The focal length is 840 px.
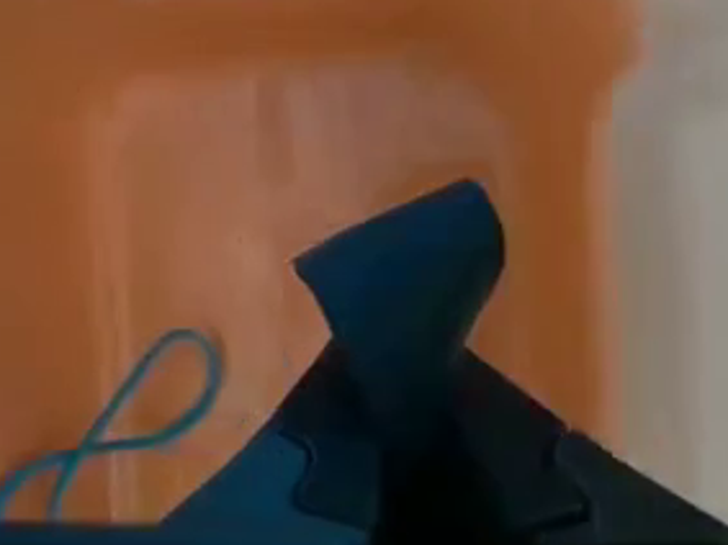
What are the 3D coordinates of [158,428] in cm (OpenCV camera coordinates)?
(-5.5, 4.1, 21.9)

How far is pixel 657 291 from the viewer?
0.21 meters

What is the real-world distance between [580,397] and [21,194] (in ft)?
0.47

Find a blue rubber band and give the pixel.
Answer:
[114, 433]

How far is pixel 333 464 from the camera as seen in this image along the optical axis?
0.07m

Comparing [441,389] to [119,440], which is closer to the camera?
[441,389]

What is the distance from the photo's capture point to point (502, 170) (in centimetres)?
20.6

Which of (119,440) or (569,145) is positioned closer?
(569,145)

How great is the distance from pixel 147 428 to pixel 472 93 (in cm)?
12.0

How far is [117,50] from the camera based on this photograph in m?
0.19

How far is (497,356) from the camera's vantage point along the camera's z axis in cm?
21.1

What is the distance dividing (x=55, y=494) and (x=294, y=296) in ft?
0.25

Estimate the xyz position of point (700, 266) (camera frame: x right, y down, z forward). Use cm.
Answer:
(8.0, -0.2, 20.7)

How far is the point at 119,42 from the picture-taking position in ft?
0.61

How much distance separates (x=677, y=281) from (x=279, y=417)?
15.3 cm

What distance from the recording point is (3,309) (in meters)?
0.19

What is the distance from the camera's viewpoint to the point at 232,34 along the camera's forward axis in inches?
7.65

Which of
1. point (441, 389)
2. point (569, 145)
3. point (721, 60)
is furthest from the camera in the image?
point (721, 60)
